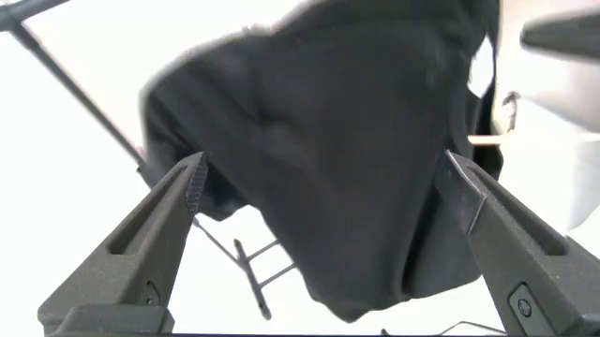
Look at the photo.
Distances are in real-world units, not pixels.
Input: How far is the spot at pixel (214,284) located from the spot at pixel (548,109)? A rough figure will do.
Output: ~6 ft
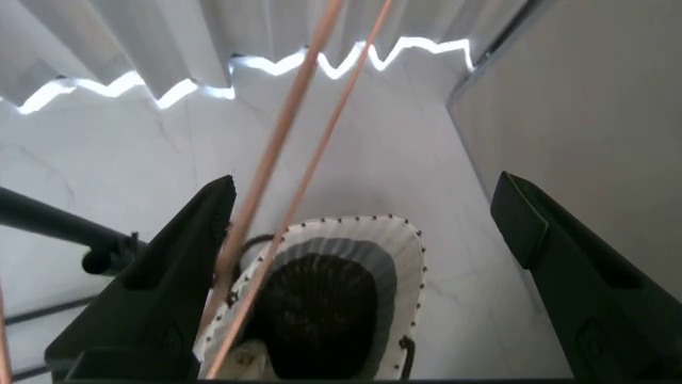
Input: How far is the spot at pixel (455,137) located from the spot at pixel (409,81)? A rough figure will do.
Output: ~1 ft
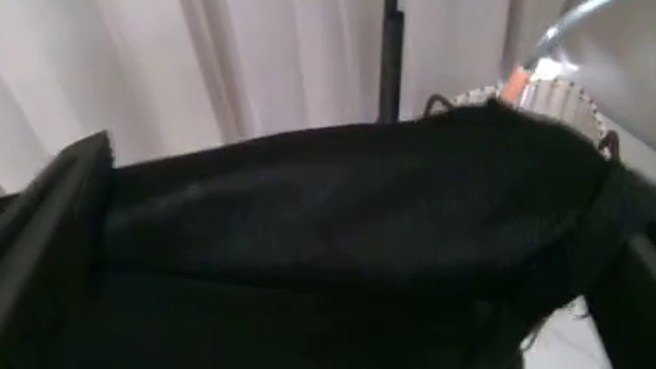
Input: How far is the spot at pixel (238,124) located from the spot at pixel (525,16)? A rough figure will do.
Output: ~3 ft
